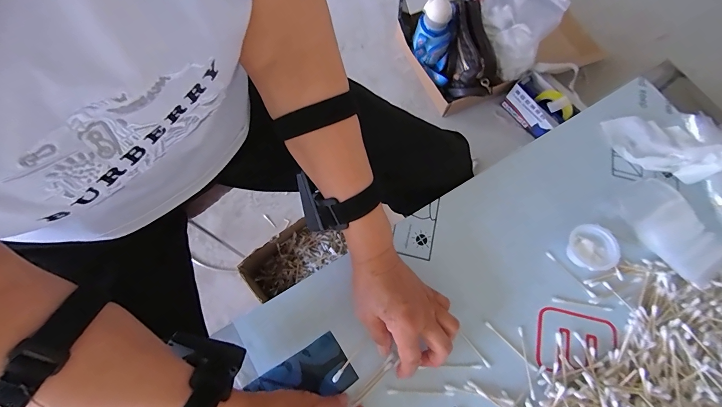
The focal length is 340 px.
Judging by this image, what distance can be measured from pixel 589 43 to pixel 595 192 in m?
0.925

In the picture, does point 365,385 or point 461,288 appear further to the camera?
point 461,288

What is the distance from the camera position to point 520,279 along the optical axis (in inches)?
16.19

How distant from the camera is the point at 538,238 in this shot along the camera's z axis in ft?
1.394

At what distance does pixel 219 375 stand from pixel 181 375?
0.034m

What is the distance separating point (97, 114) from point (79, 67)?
0.024 meters

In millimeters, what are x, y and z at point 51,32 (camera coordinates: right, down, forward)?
(-126, -70, 138)

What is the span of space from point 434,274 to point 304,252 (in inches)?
16.51

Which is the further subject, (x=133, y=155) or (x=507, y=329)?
(x=507, y=329)

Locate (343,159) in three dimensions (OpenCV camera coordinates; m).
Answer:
(-0.016, -0.042, 0.323)

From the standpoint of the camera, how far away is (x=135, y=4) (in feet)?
0.496

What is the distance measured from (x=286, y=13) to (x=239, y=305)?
725 mm

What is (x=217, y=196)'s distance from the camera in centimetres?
46.5

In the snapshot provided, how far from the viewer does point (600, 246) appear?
399 mm

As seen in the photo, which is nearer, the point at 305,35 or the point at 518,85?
the point at 305,35

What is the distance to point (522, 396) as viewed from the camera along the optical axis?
36.4 cm

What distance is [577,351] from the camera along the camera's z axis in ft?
1.247

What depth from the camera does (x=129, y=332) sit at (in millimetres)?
260

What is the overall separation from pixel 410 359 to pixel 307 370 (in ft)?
0.387

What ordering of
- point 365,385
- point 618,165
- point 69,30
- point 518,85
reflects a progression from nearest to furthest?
point 69,30
point 365,385
point 618,165
point 518,85

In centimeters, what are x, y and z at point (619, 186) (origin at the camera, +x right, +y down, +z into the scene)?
(33.8, -2.3, 44.3)

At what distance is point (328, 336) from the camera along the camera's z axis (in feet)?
1.253

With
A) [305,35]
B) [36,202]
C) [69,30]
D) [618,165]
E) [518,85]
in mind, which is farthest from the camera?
[518,85]
